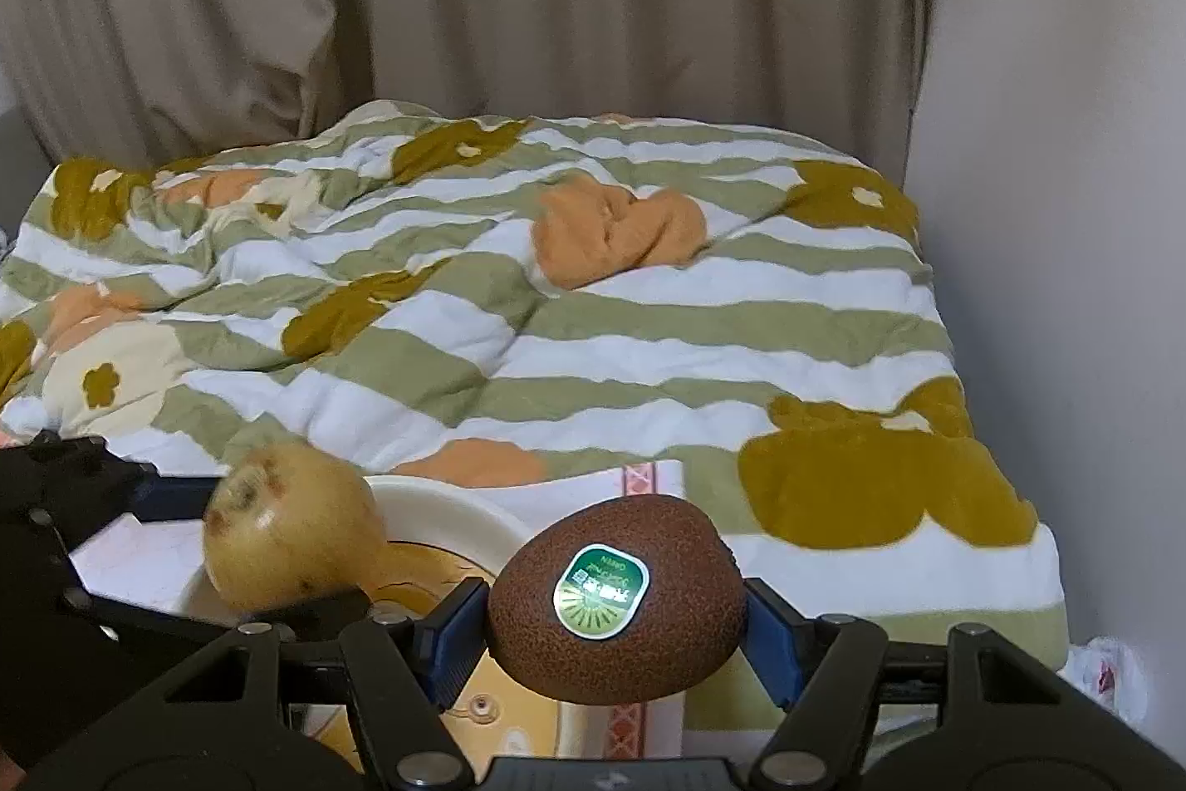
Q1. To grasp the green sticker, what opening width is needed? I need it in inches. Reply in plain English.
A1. Probably around 0.7 inches.

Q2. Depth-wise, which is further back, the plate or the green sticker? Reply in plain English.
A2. It's the plate.

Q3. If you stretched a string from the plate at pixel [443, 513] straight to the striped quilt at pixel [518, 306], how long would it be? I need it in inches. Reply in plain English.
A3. The distance is about 17.8 inches.

